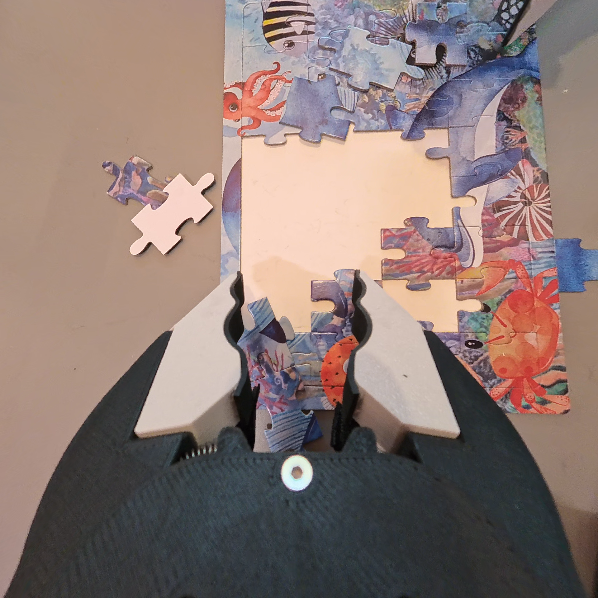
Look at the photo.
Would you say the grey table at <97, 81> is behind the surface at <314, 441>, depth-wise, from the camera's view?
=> yes
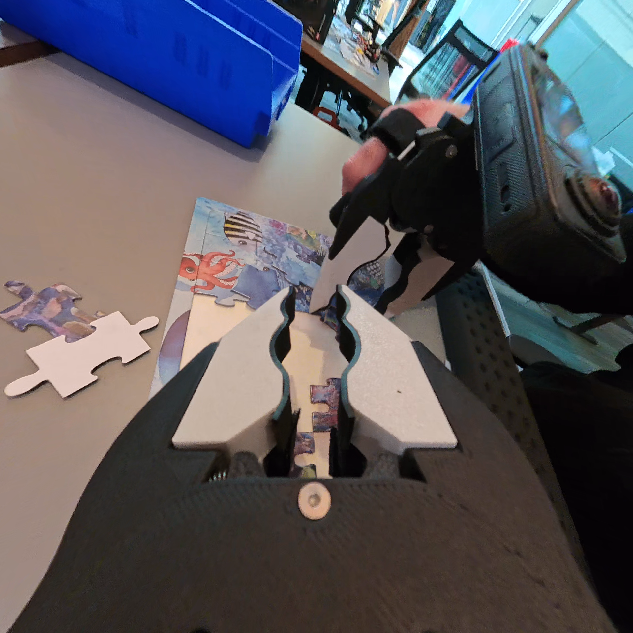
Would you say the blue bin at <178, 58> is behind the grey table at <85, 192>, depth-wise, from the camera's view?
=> yes
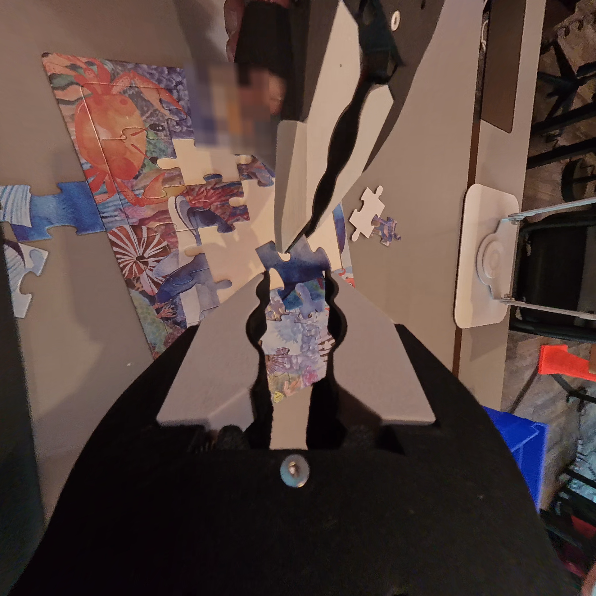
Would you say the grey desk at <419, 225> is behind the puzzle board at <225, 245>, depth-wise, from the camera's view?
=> yes
